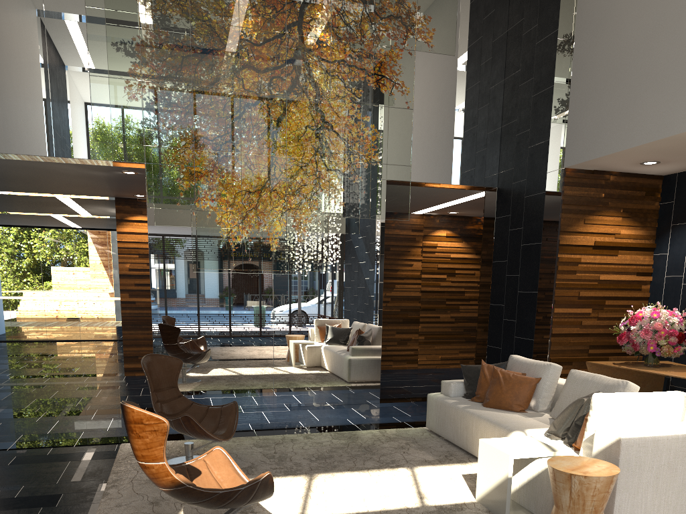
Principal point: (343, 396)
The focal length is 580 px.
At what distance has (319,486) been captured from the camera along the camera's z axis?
4415 mm

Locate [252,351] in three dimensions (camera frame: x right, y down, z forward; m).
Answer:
(-1.10, -0.54, 7.03)

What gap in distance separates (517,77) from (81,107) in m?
5.00

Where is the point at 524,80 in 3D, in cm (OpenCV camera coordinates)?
(215, -374, 684)

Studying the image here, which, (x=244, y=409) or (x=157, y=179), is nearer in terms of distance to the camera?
(x=157, y=179)

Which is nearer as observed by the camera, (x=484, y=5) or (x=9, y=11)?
(x=9, y=11)

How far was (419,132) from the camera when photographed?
279 inches

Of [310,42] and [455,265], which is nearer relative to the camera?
[310,42]

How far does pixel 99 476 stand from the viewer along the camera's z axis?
4.57m

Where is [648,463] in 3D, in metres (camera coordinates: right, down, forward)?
(1.84, 0.41, 3.48)

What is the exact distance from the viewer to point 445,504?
4.08 meters

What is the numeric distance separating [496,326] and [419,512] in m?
4.34

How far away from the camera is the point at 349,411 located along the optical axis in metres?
7.07

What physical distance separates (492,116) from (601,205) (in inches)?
76.6

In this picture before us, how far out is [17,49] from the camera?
19.1 ft

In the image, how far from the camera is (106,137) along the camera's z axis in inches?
211

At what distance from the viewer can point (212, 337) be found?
22.5 feet

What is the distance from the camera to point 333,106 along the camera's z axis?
5.87 m

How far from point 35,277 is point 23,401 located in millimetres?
8392

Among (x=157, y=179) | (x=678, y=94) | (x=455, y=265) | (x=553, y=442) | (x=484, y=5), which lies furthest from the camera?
(x=455, y=265)

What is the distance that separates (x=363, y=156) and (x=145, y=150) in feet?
7.11

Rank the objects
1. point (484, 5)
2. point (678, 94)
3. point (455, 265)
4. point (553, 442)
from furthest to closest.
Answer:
point (455, 265)
point (484, 5)
point (678, 94)
point (553, 442)

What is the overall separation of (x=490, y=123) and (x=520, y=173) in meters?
0.87
